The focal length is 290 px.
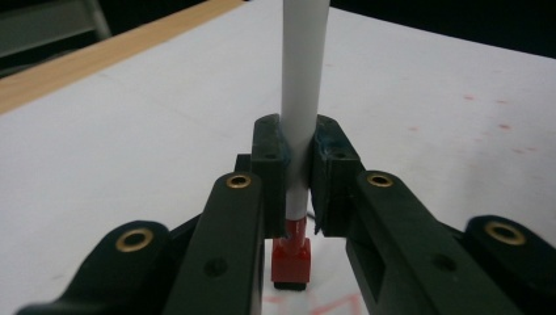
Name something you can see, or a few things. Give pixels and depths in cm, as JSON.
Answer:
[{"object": "white marker", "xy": [302, 64], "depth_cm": 7.1}]

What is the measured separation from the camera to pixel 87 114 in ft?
0.713

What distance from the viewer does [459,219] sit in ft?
0.528

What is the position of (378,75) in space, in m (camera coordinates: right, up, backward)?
(0.094, 0.078, -0.268)

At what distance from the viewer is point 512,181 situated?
181mm

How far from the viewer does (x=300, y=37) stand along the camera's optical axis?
0.226 feet

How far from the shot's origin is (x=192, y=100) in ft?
0.766

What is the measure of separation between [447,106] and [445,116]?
0.015 m

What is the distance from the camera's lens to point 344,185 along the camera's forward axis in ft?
0.239

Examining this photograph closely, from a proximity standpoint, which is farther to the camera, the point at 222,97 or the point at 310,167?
the point at 222,97

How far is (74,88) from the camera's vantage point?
0.240 m

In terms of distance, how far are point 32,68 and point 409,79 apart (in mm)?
382

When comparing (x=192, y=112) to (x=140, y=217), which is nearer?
(x=140, y=217)

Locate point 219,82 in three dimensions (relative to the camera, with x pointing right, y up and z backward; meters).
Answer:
(-0.052, 0.067, -0.253)

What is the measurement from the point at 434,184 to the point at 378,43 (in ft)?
0.648

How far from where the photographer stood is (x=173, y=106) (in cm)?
22.7

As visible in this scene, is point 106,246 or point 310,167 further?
point 310,167

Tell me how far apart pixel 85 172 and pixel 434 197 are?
0.216 metres
